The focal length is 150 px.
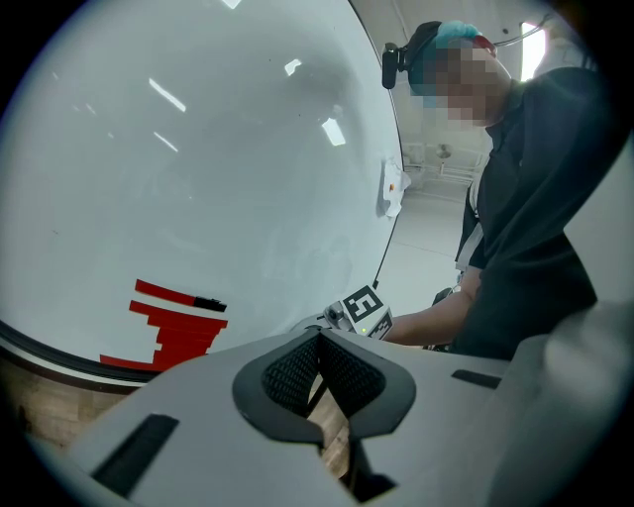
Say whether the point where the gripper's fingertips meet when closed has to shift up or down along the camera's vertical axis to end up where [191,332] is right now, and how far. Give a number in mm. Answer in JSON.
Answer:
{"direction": "down", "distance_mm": 34}

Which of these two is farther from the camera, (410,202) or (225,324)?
(410,202)

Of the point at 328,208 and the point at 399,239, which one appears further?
the point at 399,239

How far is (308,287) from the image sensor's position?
0.922 ft

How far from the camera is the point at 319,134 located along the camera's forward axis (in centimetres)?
19.7

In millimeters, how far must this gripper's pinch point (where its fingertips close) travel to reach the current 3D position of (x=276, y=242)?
127

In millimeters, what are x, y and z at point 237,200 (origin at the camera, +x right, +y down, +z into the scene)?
(-83, -55, 140)

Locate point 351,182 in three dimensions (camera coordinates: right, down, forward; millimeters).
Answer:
(74, -154, 303)

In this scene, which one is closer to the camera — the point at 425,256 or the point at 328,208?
the point at 328,208

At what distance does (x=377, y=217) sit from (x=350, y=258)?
20.8 centimetres

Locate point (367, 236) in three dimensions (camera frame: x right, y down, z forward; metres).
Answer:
(0.155, -0.053, 0.451)

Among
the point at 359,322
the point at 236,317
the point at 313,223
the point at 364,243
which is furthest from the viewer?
the point at 364,243

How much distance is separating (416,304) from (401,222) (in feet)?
4.38

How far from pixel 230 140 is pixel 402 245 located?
96.85 inches

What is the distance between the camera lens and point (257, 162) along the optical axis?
0.14m

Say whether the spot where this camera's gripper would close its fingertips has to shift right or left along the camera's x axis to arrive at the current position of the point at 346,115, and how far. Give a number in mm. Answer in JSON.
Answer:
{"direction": "right", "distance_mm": 48}

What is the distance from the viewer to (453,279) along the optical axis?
158.0 centimetres

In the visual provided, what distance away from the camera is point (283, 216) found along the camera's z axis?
0.19 meters

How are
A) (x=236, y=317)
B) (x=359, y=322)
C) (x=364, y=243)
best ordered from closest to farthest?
(x=236, y=317), (x=359, y=322), (x=364, y=243)

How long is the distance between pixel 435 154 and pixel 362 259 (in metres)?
2.15

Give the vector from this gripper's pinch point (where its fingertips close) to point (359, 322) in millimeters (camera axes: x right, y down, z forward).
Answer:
(52, 45, 88)

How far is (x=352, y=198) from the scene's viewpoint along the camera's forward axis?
0.32 metres

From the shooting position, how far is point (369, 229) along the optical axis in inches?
18.08

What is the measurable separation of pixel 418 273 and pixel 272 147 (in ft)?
7.50

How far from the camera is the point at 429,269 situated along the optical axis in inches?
70.68

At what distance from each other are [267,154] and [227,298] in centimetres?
17.4

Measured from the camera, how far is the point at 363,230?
41.6 cm
